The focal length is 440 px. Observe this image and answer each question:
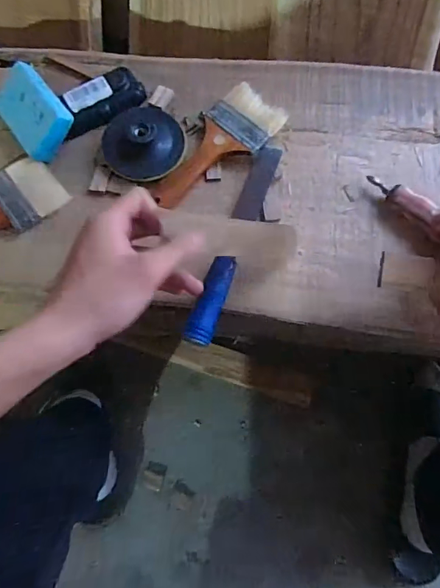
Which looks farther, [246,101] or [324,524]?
[324,524]

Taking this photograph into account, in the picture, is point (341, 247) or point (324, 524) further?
point (324, 524)

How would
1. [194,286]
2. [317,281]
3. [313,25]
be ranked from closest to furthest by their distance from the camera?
[194,286]
[317,281]
[313,25]

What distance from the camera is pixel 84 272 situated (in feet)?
0.945

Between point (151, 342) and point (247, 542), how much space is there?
0.313 metres

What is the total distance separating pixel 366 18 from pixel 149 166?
339 millimetres

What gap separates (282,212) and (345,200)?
0.069m

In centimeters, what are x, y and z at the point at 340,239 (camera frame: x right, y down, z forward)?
(12.3, -5.7, 43.8)

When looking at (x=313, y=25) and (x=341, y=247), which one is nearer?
(x=341, y=247)

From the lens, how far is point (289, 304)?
17.03 inches

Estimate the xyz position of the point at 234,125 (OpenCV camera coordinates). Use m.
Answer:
(0.016, -0.182, 0.455)

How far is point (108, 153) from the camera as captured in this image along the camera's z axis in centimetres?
46.7

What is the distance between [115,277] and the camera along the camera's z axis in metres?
0.293

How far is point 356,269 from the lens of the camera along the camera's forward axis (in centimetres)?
42.9

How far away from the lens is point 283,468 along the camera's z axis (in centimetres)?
67.6

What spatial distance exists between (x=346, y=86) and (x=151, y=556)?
2.164ft

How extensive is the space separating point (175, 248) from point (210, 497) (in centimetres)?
46.9

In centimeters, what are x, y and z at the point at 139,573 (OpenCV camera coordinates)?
(-10.5, 36.7, 63.3)

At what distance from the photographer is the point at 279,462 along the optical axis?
0.679m

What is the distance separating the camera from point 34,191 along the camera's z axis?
46.2 cm

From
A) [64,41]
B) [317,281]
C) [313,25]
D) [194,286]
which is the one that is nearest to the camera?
[194,286]

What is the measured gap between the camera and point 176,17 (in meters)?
0.594

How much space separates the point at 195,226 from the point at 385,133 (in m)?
0.270
